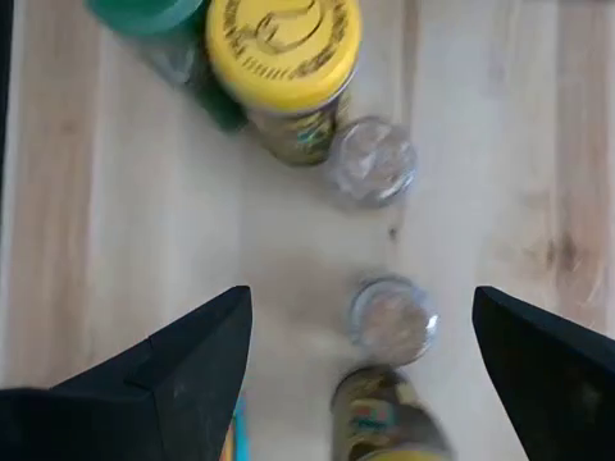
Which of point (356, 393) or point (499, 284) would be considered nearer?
point (356, 393)

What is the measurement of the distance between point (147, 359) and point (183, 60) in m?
0.120

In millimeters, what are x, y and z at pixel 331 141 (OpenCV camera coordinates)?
(12, -43, 200)

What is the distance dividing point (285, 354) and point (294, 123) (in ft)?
0.458

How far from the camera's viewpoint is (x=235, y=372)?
9.2 centimetres

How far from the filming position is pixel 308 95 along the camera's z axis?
13.1cm

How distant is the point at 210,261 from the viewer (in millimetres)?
240

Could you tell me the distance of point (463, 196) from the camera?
232 mm

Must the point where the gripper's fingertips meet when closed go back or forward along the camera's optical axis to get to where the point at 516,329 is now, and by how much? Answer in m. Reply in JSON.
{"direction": "back", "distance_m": 0.026}

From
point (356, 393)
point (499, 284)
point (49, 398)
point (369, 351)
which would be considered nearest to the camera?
point (49, 398)

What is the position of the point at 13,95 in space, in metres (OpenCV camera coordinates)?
(-0.174, -0.080, 0.252)

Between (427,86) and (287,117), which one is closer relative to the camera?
(287,117)

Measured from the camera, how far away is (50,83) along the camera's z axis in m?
0.251

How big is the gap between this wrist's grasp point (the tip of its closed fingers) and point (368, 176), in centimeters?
8.6

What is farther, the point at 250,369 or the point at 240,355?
the point at 250,369

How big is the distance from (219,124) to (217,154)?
18 mm

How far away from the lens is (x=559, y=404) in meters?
0.070

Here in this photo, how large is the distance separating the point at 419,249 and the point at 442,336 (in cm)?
5.1

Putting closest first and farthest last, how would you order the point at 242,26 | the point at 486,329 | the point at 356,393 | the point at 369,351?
the point at 486,329
the point at 242,26
the point at 369,351
the point at 356,393

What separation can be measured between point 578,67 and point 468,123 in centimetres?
7.1

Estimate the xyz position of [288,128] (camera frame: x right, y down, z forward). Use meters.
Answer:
(-0.007, -0.037, 0.152)

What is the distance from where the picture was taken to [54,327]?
245mm

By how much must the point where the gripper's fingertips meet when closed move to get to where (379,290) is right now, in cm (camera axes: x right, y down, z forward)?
(1.7, 0.7, 7.4)

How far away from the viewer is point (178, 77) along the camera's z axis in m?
0.163

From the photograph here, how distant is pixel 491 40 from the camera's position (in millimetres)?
235

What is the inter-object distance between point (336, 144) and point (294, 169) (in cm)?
6.3

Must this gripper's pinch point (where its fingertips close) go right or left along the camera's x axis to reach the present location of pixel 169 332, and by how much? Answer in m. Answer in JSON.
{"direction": "left", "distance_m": 0.041}
